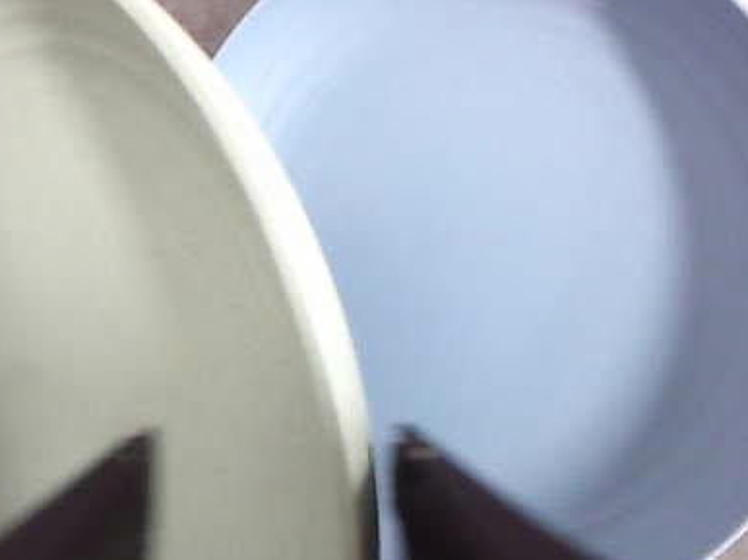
> The light blue plate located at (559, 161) is to the right of the end effector, true? True or false?
True.
> What is the depth gap between the gripper fingertips and the light blue plate, along the approach direction only?
Approximately 0.123 m.
